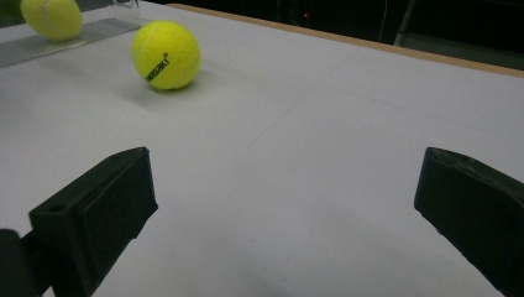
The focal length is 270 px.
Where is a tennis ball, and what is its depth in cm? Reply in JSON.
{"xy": [164, 47], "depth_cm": 24.1}
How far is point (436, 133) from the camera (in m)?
0.23
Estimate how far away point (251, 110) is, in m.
0.25
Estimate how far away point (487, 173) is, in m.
0.07
